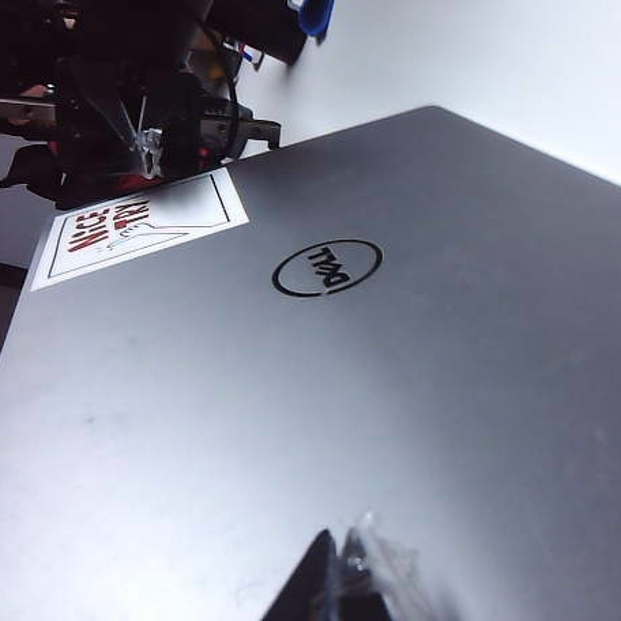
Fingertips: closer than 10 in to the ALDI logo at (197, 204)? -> I don't see the ALDI logo anywhere in the frame.
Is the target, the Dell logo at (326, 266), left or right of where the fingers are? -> left
